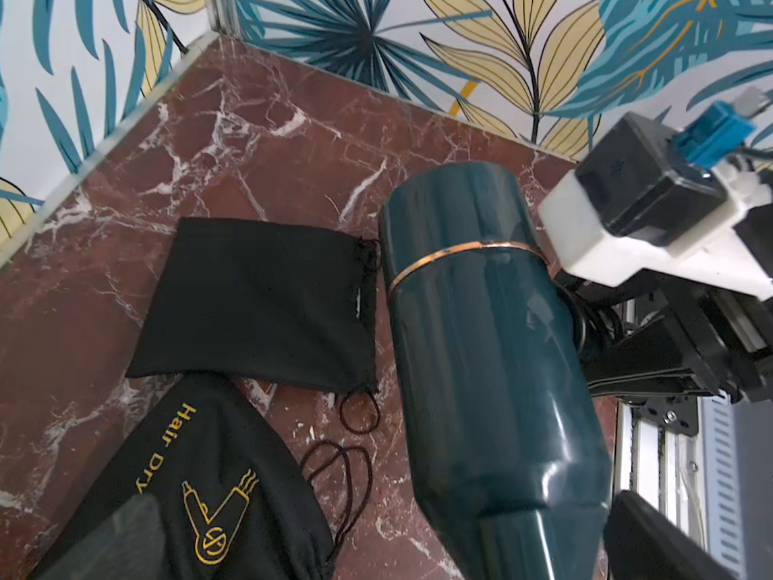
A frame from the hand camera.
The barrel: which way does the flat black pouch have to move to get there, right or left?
Right.
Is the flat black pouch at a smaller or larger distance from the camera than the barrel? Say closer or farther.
Farther.
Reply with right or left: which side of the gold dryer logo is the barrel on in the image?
Right.
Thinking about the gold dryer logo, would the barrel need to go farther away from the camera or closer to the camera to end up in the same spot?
Farther.
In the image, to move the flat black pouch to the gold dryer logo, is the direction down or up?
Down.
